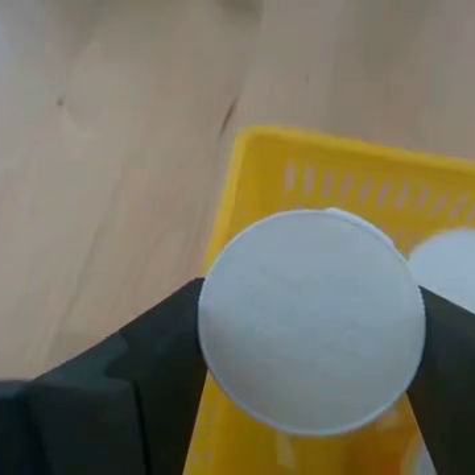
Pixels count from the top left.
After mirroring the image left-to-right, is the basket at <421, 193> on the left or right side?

left

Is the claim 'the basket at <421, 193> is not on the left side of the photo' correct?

yes

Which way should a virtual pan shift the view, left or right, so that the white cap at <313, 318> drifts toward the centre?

right

